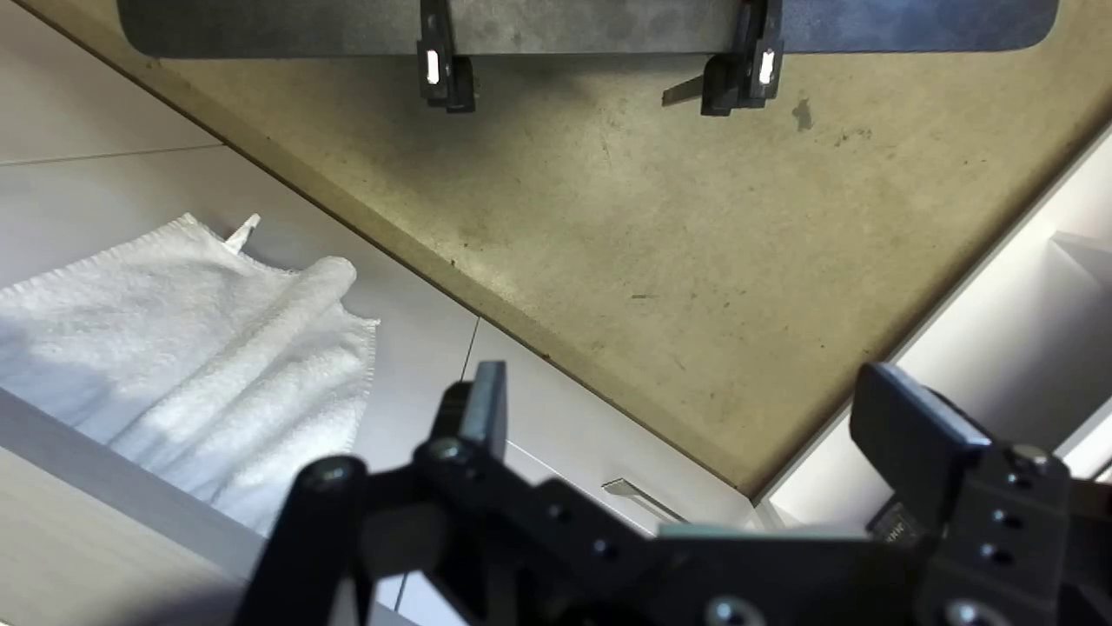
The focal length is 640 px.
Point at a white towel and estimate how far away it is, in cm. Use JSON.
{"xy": [191, 350], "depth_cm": 57.3}
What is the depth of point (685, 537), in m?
0.107
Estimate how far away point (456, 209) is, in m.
1.291
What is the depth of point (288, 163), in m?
1.264
